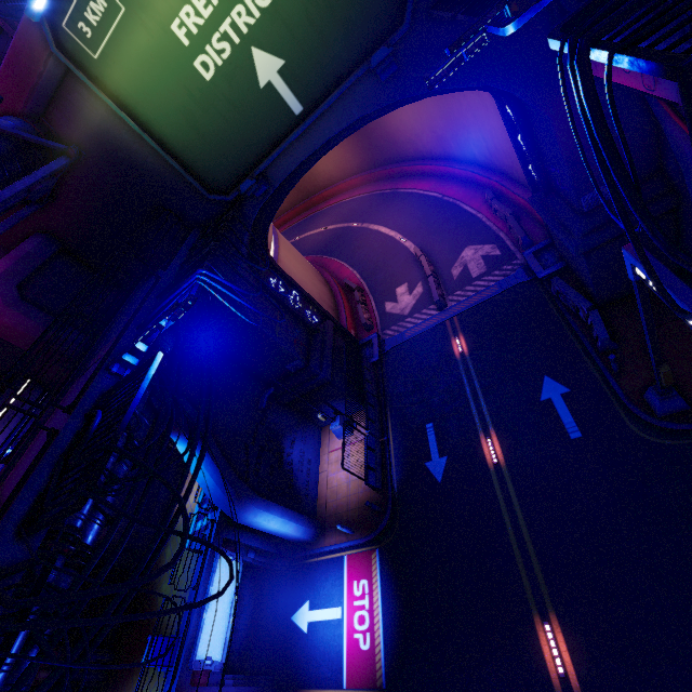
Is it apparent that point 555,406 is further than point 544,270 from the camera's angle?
No

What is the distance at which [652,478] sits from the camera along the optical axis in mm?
10773

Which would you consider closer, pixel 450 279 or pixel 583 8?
pixel 583 8

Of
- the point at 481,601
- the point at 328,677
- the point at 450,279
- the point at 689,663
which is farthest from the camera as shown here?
the point at 450,279

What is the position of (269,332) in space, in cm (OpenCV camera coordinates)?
(-370, -66, 1678)

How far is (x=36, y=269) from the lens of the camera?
12375 mm

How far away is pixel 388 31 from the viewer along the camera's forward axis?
8.44 metres

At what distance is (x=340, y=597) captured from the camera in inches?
589

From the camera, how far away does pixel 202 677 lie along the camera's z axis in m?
12.6

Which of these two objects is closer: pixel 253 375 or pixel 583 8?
pixel 583 8

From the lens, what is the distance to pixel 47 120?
10.4 meters

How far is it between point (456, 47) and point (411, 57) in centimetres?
708

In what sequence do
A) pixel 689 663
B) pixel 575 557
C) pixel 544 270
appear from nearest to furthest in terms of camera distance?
pixel 689 663, pixel 575 557, pixel 544 270

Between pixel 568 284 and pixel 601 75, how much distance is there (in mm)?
9214

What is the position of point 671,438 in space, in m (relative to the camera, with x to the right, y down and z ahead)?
(10.38, 2.94, 11.02)

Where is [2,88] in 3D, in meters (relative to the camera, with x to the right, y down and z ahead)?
(-9.43, -7.09, 9.51)

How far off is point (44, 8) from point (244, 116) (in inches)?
186

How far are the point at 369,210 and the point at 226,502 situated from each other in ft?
105

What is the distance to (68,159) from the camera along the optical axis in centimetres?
1049

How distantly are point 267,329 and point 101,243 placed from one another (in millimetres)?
7285

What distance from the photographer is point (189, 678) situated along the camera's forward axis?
39.7ft

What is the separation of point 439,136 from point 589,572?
2876 cm

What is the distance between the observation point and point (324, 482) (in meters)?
19.0
